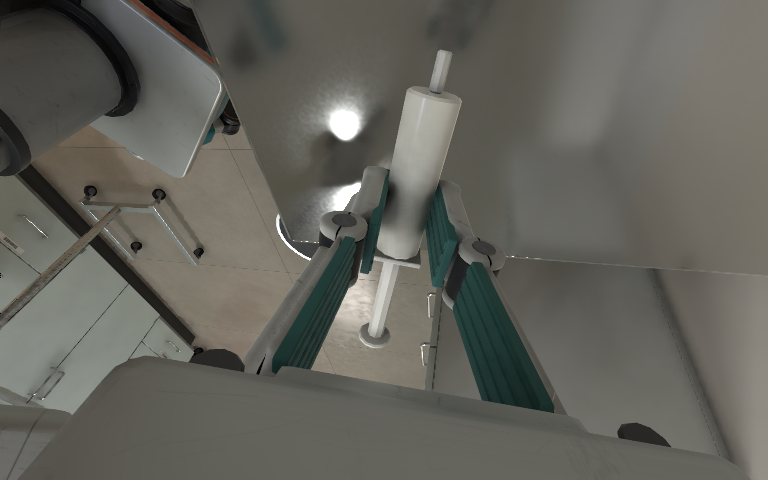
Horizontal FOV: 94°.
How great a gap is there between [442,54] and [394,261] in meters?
0.10

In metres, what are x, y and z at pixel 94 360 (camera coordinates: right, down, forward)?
(-1.619, 0.674, 1.995)

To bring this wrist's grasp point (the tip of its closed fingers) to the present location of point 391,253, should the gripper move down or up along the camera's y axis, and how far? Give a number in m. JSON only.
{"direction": "down", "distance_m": 0.021}

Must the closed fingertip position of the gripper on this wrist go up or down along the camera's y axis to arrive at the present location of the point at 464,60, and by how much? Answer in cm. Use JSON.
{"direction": "up", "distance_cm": 11.4}

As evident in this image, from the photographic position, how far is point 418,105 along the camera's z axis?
0.475ft

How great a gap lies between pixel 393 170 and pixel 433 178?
1.9 cm

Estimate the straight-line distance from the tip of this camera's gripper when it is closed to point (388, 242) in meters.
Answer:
0.02

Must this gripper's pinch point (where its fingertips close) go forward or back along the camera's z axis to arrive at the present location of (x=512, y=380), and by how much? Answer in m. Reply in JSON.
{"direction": "back", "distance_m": 0.083}

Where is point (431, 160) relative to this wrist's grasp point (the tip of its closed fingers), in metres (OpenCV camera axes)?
(0.009, -0.021, -0.016)

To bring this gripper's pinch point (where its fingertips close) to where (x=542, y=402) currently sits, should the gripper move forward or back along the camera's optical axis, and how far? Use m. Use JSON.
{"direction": "back", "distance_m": 0.093}

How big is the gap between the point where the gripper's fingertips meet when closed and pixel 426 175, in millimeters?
21

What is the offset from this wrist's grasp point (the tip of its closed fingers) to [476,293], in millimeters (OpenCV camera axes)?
(18, 31, -57)

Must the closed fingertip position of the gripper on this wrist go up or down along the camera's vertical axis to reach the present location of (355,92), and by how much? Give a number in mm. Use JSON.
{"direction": "up", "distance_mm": 105}

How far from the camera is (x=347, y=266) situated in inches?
4.67

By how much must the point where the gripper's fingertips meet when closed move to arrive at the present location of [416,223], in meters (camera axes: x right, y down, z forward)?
(0.004, 0.006, 0.001)

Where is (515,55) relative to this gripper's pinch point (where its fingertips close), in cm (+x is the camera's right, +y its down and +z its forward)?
(7.9, -11.3, 7.4)

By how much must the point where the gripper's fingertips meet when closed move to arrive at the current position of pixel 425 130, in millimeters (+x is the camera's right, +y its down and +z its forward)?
(6, -31, -23)

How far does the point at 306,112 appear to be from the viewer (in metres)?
0.31

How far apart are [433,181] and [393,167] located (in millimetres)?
20

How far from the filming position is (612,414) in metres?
0.70
